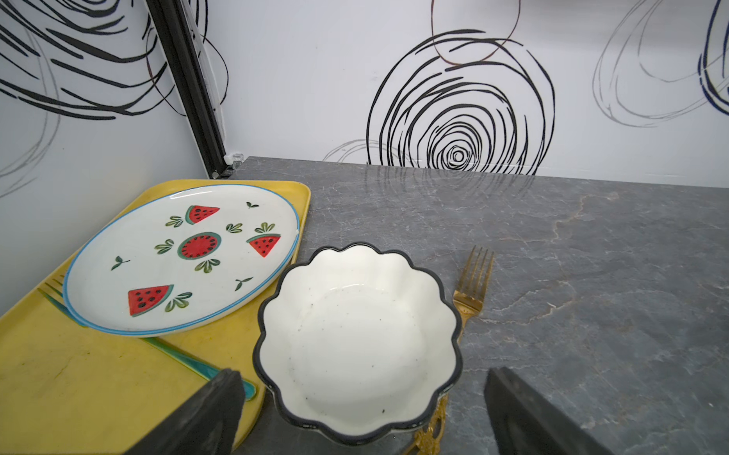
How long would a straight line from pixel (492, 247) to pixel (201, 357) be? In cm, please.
Best guess: 31 cm.
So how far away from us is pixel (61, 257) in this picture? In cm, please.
26 cm or so.
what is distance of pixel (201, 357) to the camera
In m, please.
0.20 m from the camera.
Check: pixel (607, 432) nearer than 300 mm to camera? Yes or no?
Yes.
